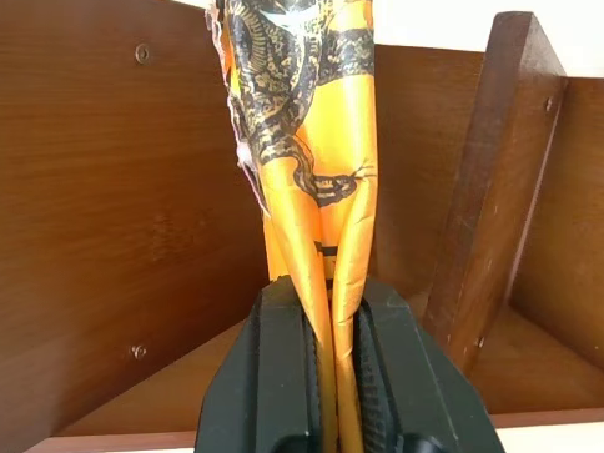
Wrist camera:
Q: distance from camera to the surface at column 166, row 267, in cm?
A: 22.9 cm
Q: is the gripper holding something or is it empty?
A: holding something
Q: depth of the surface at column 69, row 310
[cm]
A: 18.6 cm
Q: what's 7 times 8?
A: it's 56
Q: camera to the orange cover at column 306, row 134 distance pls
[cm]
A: 8.5 cm
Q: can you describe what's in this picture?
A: a black gripper is pinching a piece of orange material with dark printed patterns in front of a brown wooden shelf or compartment.
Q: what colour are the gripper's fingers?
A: the gripper's fingers are black.
